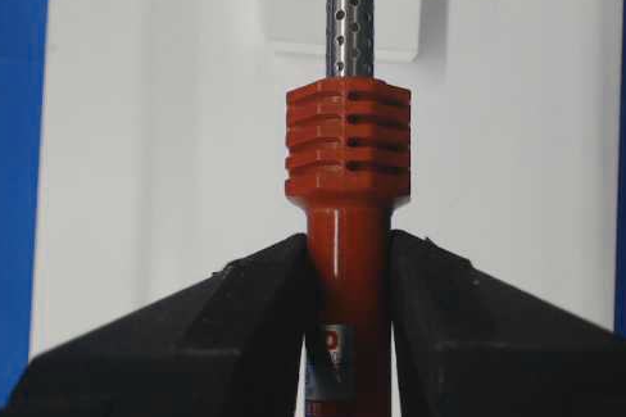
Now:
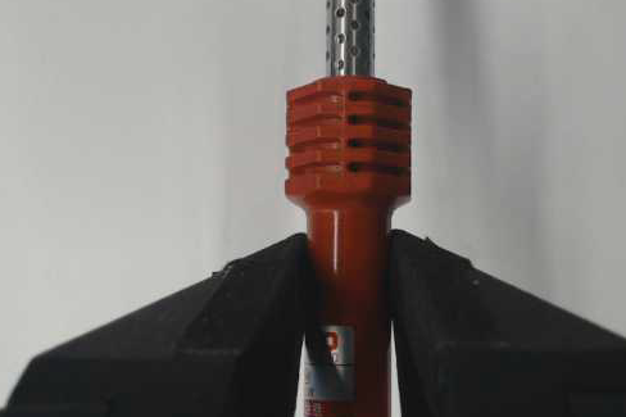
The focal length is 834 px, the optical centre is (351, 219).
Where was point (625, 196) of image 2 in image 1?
[524, 239]
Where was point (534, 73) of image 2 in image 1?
[461, 155]
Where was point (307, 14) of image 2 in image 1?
hidden
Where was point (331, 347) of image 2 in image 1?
moved
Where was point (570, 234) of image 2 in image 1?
[488, 264]
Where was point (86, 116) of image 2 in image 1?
[160, 176]
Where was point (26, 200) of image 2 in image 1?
[115, 232]
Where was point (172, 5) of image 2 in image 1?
[222, 105]
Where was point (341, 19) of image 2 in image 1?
moved
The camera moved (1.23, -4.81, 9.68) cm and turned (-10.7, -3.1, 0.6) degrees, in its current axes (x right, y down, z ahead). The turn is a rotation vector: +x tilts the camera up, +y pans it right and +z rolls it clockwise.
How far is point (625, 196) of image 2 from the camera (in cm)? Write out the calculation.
Match in image 1: (524, 239)
Lens distortion: small
Corrected for the turn = (524, 239) rotated by (10.7, 3.1, -0.6) degrees = (574, 79)
Parallax in y = 79 - 196 = -117 px
Pixels from centre = 79 - 219 = -140 px
Depth = (focal length * move down - pixels from centre * move ahead) / parallax = (834 * (-4.81) - (-140) * 9.68) / (-117) = (-4011.54 - (-1355.2)) / (-117) = -2656.34 / (-117) = 22.7 cm
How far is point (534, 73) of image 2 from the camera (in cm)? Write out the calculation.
Match in image 1: (461, 155)
Lens distortion: small
Corrected for the turn = (461, 155) rotated by (10.7, 3.1, -0.6) degrees = (510, -9)
Parallax in y = -9 - 73 = -82 px
Pixels from centre = -9 - 219 = -228 px
Depth = (focal length * move down - pixels from centre * move ahead) / parallax = (834 * (-4.81) - (-228) * 9.68) / (-82) = (-4011.54 - (-2207.04)) / (-82) = -1804.5 / (-82) = 22.0 cm
